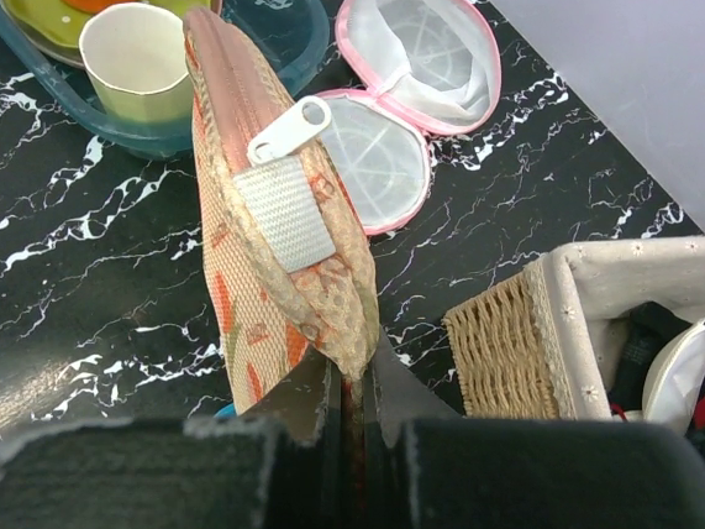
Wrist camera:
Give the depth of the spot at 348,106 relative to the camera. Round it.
51 cm
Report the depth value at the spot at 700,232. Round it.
58 cm
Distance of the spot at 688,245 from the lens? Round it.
33 cm
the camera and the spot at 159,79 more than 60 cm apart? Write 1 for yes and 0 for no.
0
